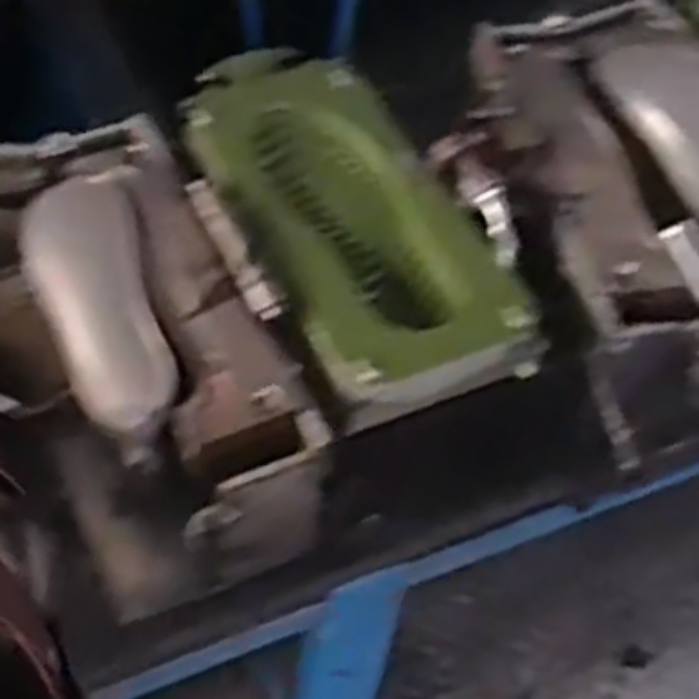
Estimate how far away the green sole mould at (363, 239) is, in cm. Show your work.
Edges: (257, 50), (461, 394)
Real span ≈ 33.8 cm
Span in pixels = √((461 − 257)² + (394 − 50)²) = 400 px
Focal length ≈ 1090 px
Distance from the camera = focal length × real span / span in pixels = 1090 × 33.8 / 400 = 92.1 cm
